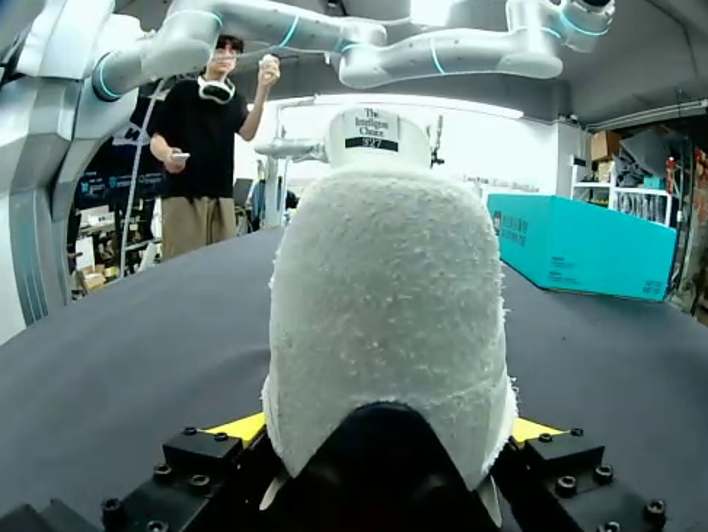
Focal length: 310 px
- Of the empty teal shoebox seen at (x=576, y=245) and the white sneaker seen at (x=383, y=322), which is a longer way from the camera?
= empty teal shoebox
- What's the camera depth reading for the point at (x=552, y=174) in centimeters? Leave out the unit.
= 397.3
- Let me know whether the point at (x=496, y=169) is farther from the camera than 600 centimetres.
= No
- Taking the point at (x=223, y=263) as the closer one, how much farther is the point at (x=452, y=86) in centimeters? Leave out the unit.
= 356.0
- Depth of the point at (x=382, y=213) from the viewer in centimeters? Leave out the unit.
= 6.6
